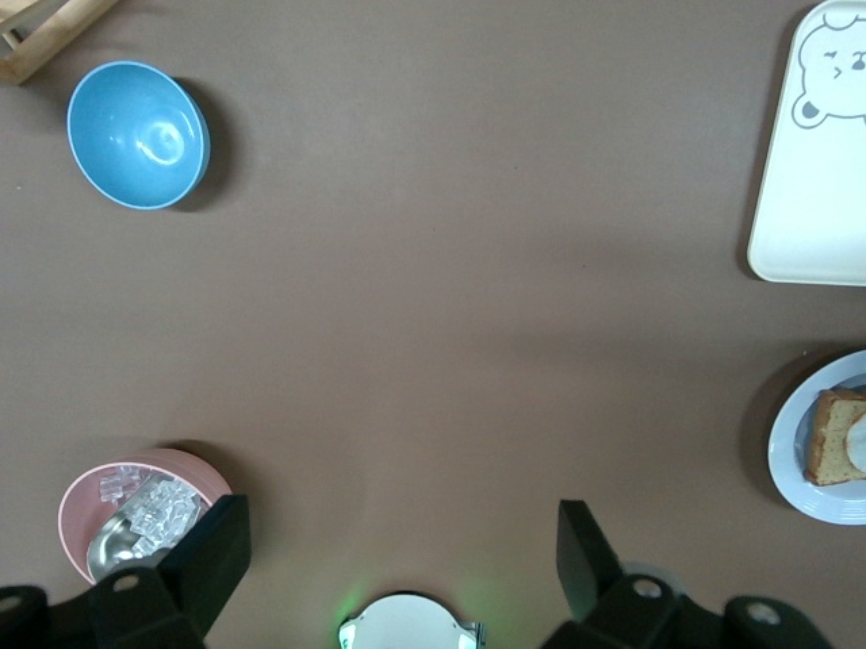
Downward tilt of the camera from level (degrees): 74 deg
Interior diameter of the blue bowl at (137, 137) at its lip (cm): 12 centimetres
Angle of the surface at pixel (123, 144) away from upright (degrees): 58 deg
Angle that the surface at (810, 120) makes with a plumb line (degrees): 90 deg
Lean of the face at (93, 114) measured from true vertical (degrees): 42 deg
